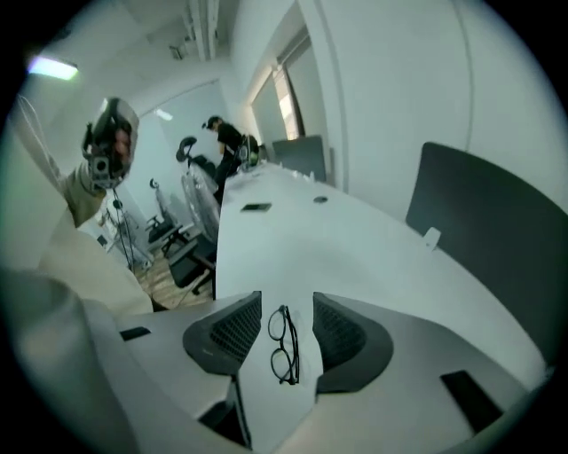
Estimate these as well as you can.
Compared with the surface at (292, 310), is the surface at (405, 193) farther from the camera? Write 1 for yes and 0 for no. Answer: 1
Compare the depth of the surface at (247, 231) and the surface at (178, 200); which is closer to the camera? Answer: Pretty sure it's the surface at (247, 231).
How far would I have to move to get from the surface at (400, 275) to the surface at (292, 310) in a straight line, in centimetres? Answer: Around 26.3 centimeters.
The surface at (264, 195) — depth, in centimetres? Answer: The surface at (264, 195) sits about 77.9 centimeters away.
